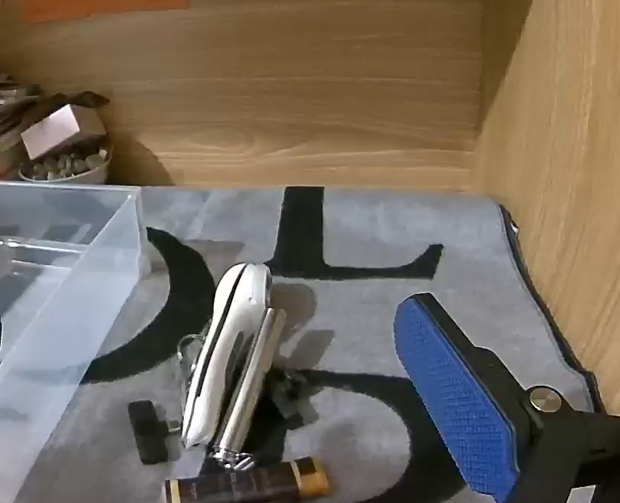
Along the optical axis, what's the offset from the spot at column 131, row 224 to the spot at column 399, row 245 in inches? Round it. -> 3
Quick one: the spot at column 1, row 388 nearer the lens than the spot at column 223, row 301? (Y/N) -> Y
distance camera the spot at column 469, row 419
Give it in inches. Round it. -> 3
Please compute the straight-line distance between the spot at column 244, row 36 and the spot at column 1, row 388. Give it in inches. Round it. -> 16
What's the as-the-crow-flies distance from the spot at column 399, row 245 to the spot at column 223, row 301 in inches? Round it. -> 7
distance from camera to the spot at column 280, row 246 in inches? Round it. -> 16
